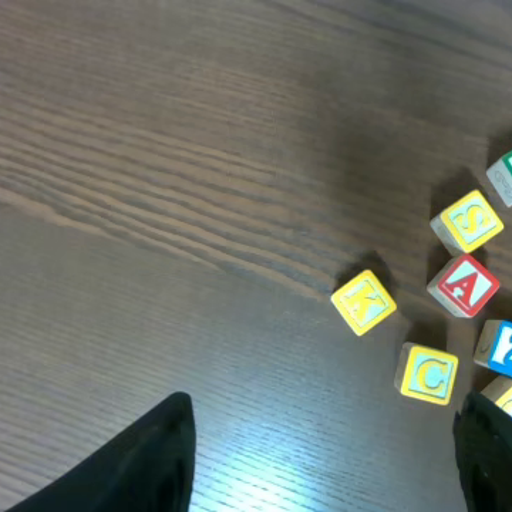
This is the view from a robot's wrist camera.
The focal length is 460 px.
Which side of the yellow cube at 363,300 do I nudge, right or left, so it ends up closer to the middle of the image?
(1) right (2) left
1
Does the right half of the photo contain more or less of the yellow cube at 363,300 than the left half?
(1) less (2) more
2
